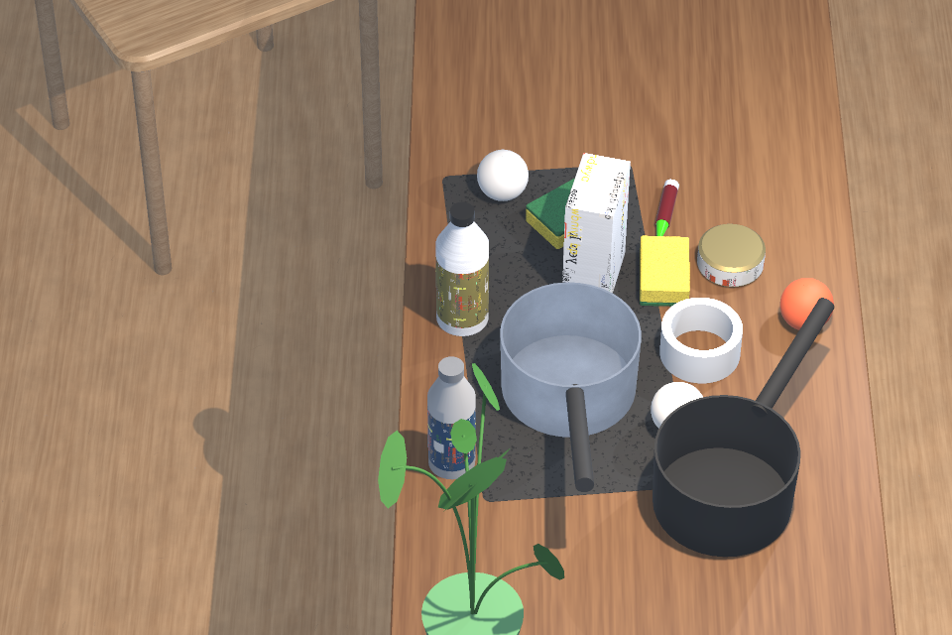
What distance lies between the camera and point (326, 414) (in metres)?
4.31

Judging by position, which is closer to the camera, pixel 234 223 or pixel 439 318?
pixel 439 318

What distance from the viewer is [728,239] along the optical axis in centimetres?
363.5

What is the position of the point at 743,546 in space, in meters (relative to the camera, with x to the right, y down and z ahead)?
(0.310, 0.265, 3.325)

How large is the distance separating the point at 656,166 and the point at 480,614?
2.773 ft

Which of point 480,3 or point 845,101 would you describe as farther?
point 845,101

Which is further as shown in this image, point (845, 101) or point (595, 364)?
point (845, 101)

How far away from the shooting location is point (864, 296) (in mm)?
4477

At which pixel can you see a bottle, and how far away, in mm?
[462, 274], 3486 mm

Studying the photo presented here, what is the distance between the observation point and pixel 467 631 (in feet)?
10.30

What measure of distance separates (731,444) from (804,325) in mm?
168

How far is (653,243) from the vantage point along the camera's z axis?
143.12 inches

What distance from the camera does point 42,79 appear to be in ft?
15.77

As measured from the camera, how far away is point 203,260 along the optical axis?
14.847 ft

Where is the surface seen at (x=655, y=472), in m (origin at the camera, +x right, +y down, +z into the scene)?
(0.209, 0.180, 3.327)

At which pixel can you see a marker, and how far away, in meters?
(666,206), 3.697 meters

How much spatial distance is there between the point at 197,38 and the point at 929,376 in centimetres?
121.9

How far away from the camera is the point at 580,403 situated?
336.5 centimetres

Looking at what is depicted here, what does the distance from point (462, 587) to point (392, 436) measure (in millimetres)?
290
